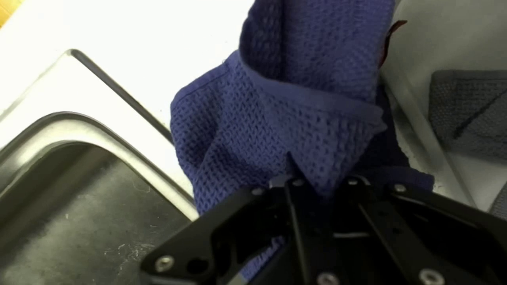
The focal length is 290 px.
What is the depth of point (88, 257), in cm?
43.7
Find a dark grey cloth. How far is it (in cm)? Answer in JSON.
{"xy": [467, 92], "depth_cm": 23.1}
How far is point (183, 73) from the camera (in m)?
0.230
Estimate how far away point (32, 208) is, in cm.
37.3
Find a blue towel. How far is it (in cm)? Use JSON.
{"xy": [284, 101], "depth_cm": 13.2}
